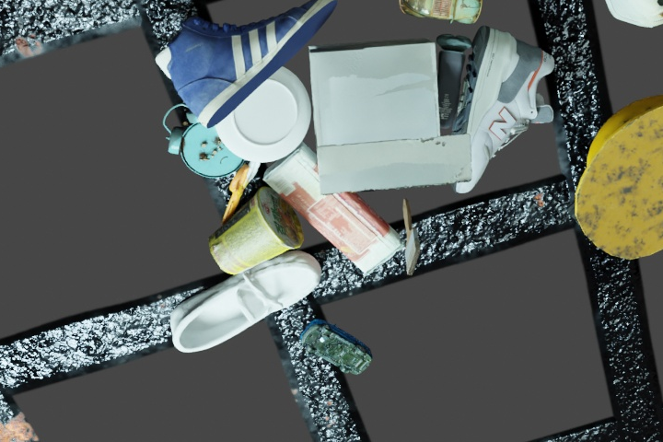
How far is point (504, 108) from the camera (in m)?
1.119
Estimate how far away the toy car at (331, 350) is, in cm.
131.3
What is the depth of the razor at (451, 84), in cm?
115.7
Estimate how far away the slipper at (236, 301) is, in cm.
125.3
